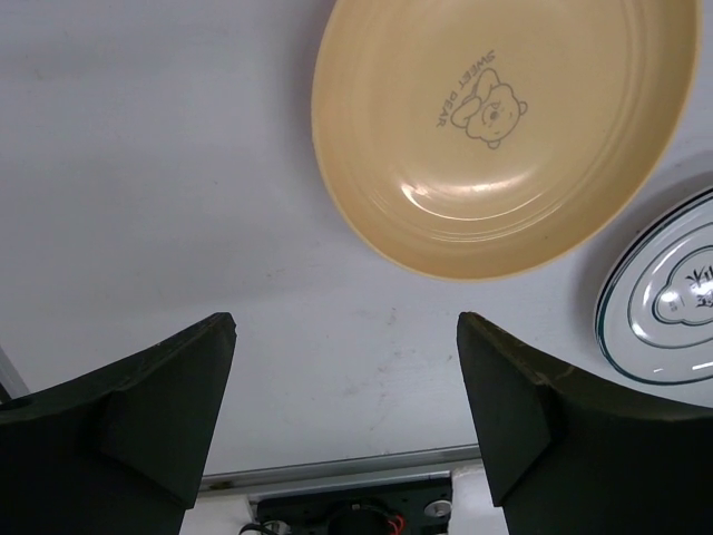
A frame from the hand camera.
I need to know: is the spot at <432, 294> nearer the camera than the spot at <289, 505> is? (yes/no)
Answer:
Yes.
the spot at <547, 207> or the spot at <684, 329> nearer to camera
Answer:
Should be the spot at <547, 207>.
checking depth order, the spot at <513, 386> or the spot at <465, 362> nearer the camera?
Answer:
Closer: the spot at <513, 386>
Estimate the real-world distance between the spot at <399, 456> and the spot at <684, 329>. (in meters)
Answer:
About 0.266 metres.
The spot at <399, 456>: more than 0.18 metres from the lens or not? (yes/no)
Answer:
Yes.
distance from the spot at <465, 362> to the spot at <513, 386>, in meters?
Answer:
Estimated: 0.043 metres.
